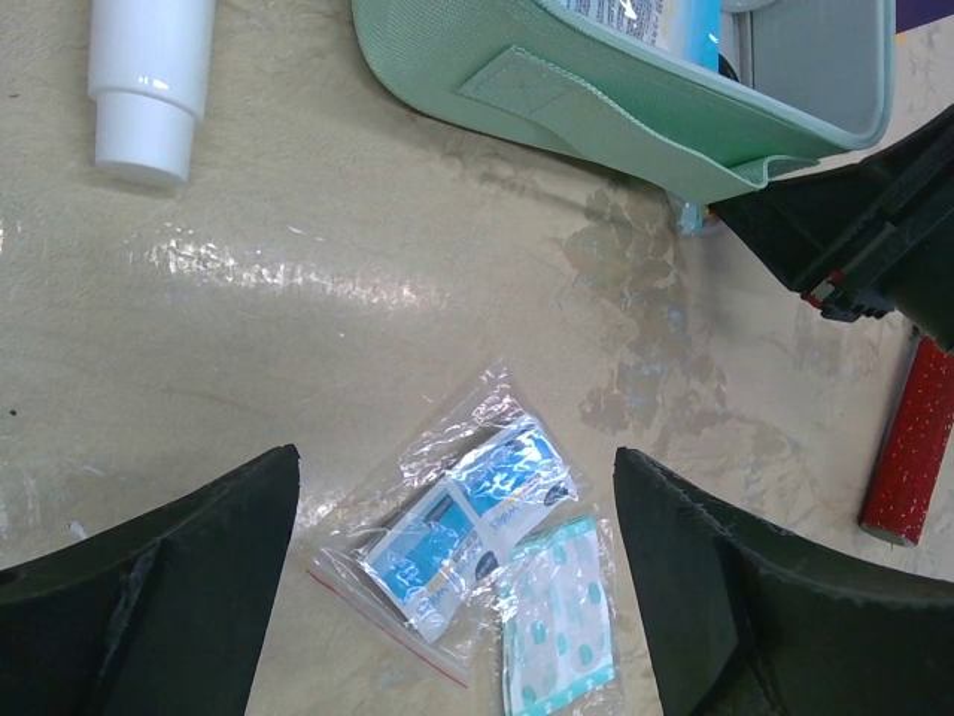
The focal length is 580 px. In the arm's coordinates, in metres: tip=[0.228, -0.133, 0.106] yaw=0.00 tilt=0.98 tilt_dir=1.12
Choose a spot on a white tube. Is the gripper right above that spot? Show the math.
White tube: pixel (151, 45)
Where the gripper would land: (329, 424)
Gap right in the image ≈ -0.065 m
Gap up in the image ≈ 0.116 m
Image right, in the arm's axes = (cos(yaw), sin(yaw)) = (cos(0.00), sin(0.00)) = (1.000, 0.000)
Image up, in the arm's axes = (-sin(yaw), cos(yaw)) = (0.000, 1.000)
Move = gap right * image right + gap up * image up = -0.065 * (1.000, 0.000) + 0.116 * (0.000, 1.000) = (-0.065, 0.116) m
Target = tip + move = (0.228, -0.133) + (-0.065, 0.116) = (0.163, -0.017) m
Length of the move = sqrt((-0.065)^2 + 0.116^2) = 0.133 m
Lined up (within 0.02 m)? 0.133 >= 0.02, so no
